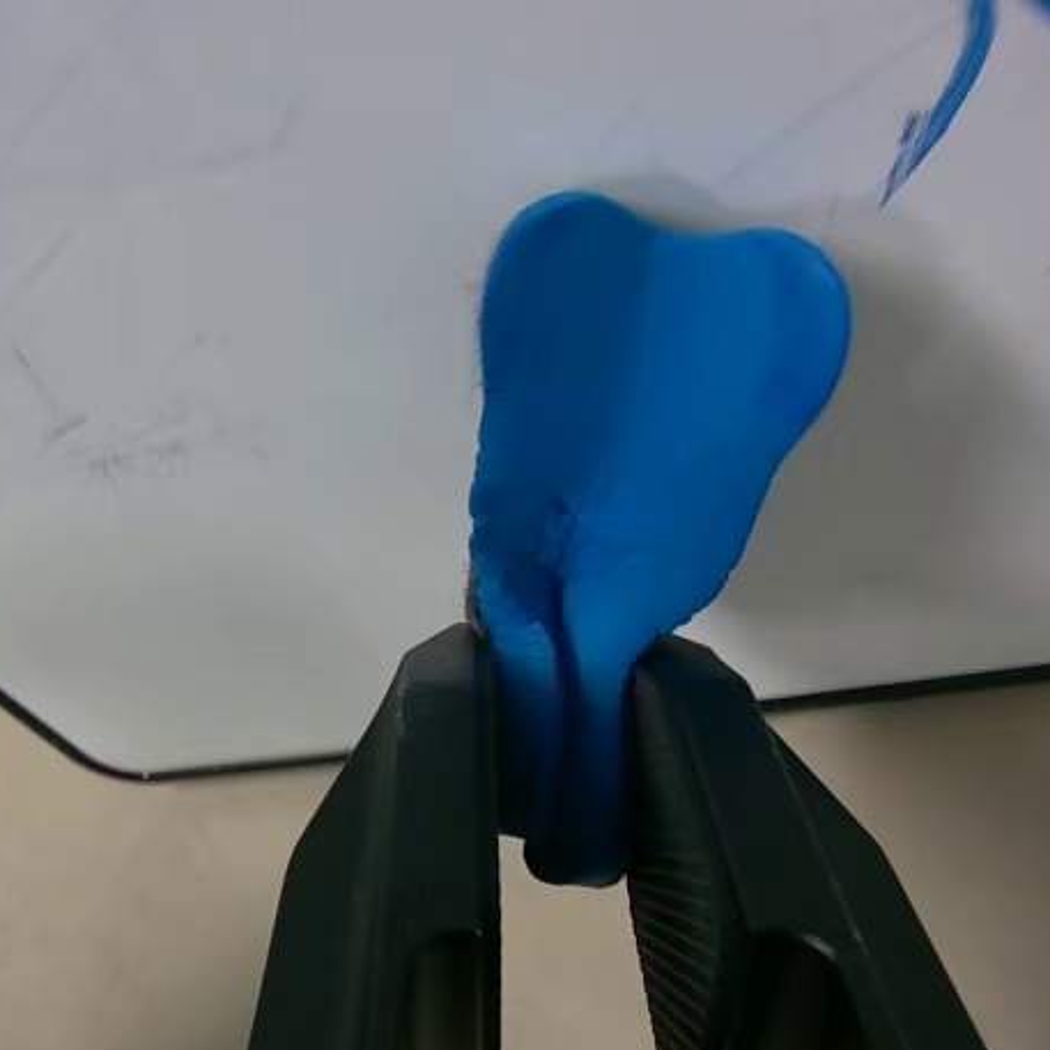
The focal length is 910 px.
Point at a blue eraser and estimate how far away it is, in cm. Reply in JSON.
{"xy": [660, 361], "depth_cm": 8.8}
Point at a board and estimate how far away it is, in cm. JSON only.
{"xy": [97, 286], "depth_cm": 10.9}
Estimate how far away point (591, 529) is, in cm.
8.8
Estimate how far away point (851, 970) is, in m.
0.058
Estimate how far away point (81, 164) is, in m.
0.098
